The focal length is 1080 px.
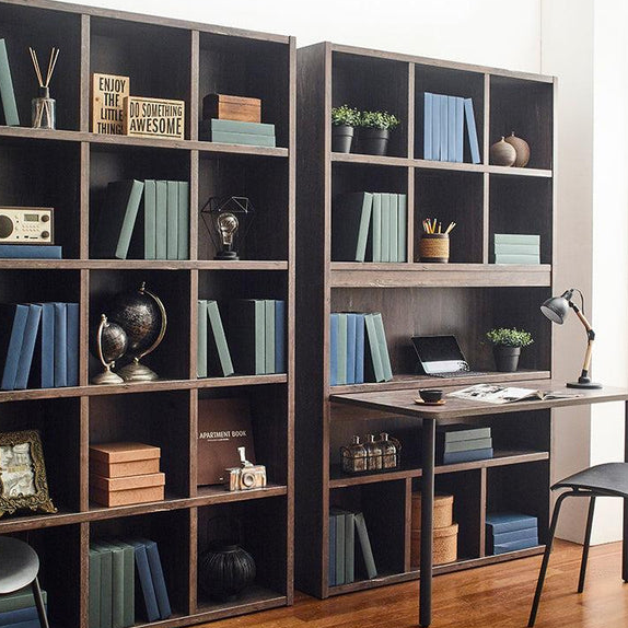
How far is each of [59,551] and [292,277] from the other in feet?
4.31

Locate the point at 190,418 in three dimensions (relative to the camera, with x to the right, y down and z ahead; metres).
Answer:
(-0.44, 0.37, 3.85)

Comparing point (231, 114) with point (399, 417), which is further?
point (399, 417)

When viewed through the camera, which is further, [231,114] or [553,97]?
[553,97]

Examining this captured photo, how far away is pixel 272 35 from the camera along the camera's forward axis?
401 cm

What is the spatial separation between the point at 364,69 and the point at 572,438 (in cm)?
202

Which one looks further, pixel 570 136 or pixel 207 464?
pixel 570 136

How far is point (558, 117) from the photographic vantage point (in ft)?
16.9

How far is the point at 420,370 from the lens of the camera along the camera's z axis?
474cm

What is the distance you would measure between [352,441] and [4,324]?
63.9 inches

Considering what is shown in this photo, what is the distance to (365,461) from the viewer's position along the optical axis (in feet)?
14.3

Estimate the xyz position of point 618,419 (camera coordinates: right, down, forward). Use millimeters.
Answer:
(1462, 507, 5178)

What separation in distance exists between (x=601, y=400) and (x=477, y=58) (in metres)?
1.79

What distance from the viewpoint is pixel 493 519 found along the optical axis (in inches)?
191

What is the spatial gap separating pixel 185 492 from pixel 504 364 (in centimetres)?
169

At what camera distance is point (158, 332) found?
155 inches

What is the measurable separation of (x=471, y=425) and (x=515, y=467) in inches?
13.7

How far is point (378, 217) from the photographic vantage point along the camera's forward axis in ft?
14.3

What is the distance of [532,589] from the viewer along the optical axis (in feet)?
14.3

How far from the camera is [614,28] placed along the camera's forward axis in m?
5.15

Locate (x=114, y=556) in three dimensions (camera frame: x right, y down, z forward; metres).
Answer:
(-0.70, 0.84, 3.73)
